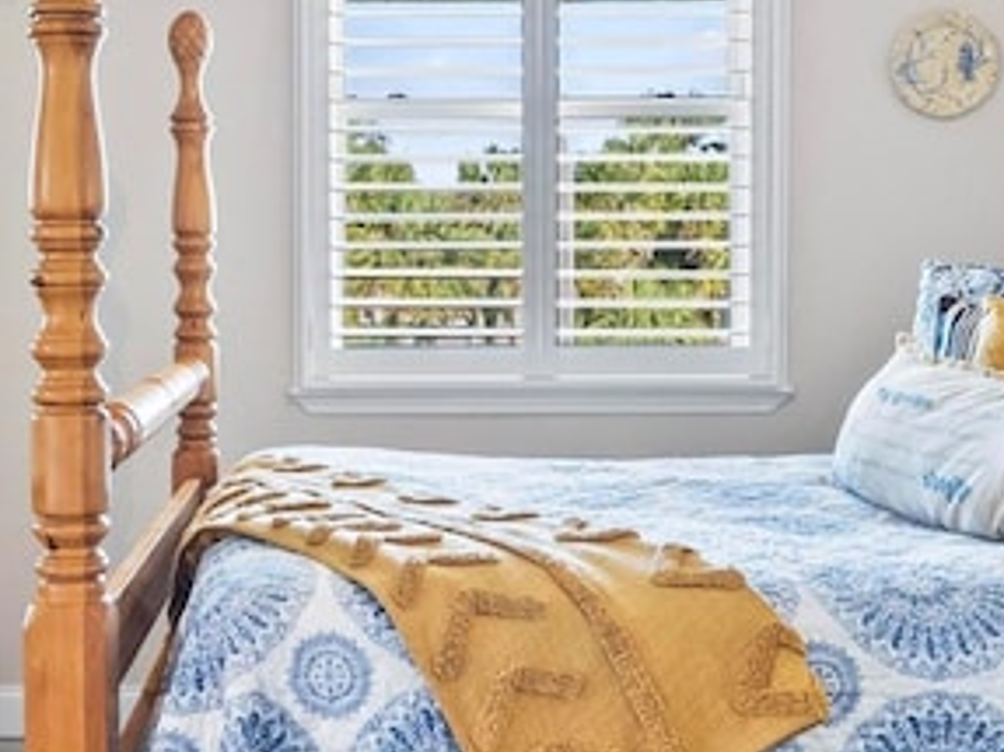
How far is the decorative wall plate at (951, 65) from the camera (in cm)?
362.7
